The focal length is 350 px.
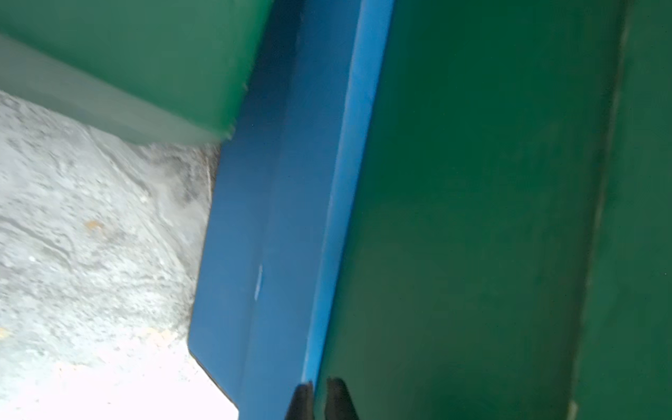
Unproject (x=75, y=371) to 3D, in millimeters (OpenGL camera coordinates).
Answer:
(-138, -79, -185)

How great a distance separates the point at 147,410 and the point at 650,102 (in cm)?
25.7

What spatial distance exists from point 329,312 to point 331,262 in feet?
0.058

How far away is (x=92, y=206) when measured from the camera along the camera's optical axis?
0.182 metres

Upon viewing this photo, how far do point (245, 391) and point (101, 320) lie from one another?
0.313 feet

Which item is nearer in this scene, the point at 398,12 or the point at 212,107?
the point at 212,107

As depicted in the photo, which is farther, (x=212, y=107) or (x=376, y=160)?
(x=376, y=160)

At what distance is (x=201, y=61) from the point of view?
9.5 cm

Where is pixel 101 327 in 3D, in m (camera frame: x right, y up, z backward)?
(-0.129, -0.060, -0.191)

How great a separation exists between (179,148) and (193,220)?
0.137 ft

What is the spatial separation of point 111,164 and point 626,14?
0.696 ft

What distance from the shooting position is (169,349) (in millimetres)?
216

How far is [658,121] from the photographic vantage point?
2.49 inches

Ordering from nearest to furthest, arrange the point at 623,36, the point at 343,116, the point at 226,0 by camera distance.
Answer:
the point at 623,36 < the point at 226,0 < the point at 343,116

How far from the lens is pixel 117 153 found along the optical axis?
0.616 ft

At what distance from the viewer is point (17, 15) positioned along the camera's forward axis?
0.070 metres

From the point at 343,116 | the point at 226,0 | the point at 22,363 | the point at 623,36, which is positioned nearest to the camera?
the point at 623,36

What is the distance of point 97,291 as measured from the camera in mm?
188

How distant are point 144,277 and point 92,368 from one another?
0.050 metres

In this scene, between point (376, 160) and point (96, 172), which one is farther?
point (96, 172)

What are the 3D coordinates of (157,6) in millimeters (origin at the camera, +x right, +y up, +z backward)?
(-45, 49, -86)

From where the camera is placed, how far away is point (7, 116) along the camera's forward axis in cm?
15.7

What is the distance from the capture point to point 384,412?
0.366ft
